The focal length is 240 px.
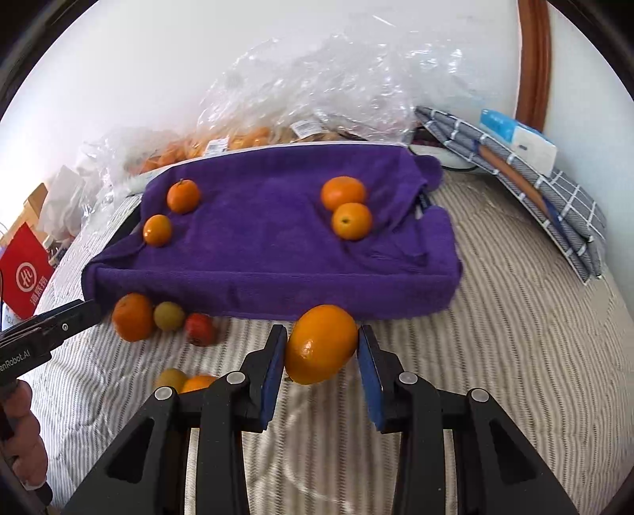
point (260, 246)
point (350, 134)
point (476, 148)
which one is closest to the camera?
point (260, 246)

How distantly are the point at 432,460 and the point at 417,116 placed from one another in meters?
0.379

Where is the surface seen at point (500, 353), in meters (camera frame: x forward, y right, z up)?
(0.127, 0.123, -0.058)

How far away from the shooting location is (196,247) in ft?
0.703

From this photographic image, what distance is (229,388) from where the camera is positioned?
6.9 centimetres

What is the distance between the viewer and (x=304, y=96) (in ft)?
1.036

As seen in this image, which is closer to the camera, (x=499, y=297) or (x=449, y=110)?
(x=499, y=297)

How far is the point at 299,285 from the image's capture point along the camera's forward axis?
0.140m

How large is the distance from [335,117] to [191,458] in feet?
1.297

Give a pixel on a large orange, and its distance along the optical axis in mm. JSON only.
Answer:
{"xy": [321, 344], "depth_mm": 99}

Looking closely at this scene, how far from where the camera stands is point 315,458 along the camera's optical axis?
0.337 ft

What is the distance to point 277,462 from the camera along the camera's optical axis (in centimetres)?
10.2

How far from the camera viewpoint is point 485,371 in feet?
0.401

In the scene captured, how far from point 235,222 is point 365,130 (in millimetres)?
206

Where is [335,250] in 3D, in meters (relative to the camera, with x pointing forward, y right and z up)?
(0.188, 0.011, 0.015)

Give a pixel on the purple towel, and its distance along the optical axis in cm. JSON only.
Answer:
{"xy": [258, 258], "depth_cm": 19.7}

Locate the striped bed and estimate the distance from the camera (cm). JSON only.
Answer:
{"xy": [515, 356], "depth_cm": 12.3}

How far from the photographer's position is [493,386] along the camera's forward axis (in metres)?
0.115

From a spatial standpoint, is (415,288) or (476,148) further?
(476,148)

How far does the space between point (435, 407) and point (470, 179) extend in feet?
1.048
